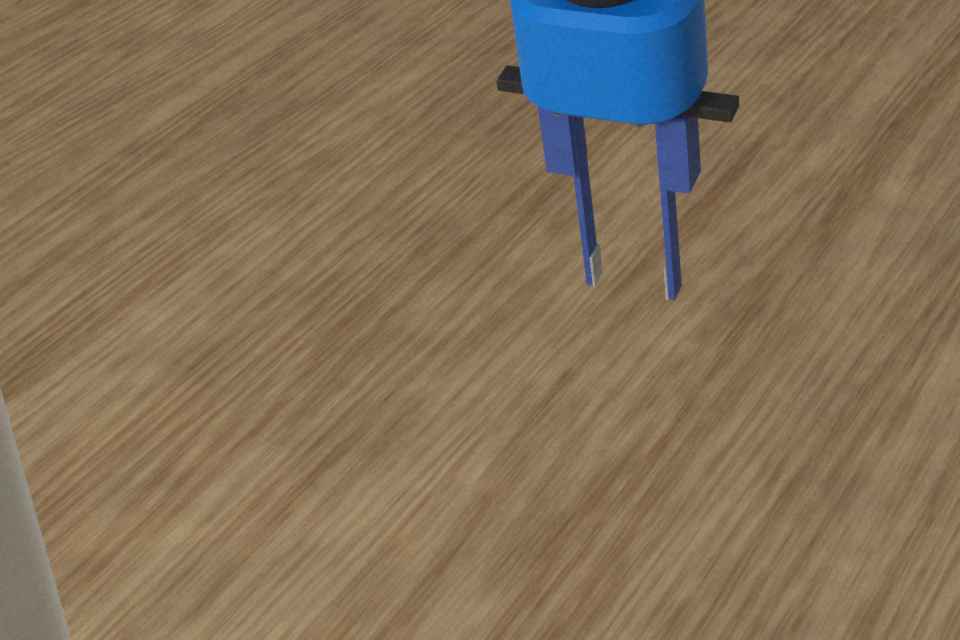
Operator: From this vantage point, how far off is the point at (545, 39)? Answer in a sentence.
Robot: From where the picture was taken, the point at (545, 39) is about 27 in away.
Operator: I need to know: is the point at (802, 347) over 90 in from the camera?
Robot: no
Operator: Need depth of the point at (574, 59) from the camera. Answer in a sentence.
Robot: Measured from the camera, the point at (574, 59) is 27 in away.
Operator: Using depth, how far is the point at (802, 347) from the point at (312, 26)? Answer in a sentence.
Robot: The vector from the point at (802, 347) to the point at (312, 26) has a length of 25 in.
